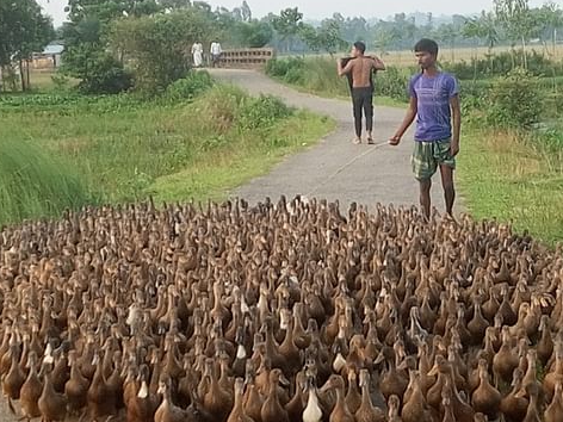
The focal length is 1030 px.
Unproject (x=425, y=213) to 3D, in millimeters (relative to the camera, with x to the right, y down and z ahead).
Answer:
(1341, 28, 9617)

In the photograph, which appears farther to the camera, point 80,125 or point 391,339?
point 80,125

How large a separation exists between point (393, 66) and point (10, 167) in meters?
31.8

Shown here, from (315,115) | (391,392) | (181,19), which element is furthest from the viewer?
(181,19)

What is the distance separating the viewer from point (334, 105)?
2826 centimetres

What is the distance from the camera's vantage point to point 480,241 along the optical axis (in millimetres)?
8188

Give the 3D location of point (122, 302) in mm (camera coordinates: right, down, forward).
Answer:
(-1074, 616, 7009)

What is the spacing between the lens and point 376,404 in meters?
5.94

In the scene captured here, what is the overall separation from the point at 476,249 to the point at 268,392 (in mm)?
3204

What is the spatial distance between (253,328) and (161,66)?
3197cm

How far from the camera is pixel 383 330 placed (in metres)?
6.33

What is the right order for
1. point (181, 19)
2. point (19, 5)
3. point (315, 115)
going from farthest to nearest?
point (19, 5) > point (181, 19) > point (315, 115)

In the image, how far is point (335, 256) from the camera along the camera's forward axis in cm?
767

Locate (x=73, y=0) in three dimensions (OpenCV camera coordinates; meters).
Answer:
(-10.53, -10.66, 52.65)

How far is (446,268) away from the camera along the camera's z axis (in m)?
7.28

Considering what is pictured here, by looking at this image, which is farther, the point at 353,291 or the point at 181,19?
the point at 181,19

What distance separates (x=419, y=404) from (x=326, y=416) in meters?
0.49

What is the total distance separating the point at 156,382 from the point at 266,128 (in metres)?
17.1

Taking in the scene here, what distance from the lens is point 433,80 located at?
33.0 feet

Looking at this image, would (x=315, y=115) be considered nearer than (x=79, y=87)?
Yes

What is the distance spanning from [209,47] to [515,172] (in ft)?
108

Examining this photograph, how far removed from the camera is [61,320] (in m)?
6.79

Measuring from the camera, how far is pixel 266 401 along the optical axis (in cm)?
526
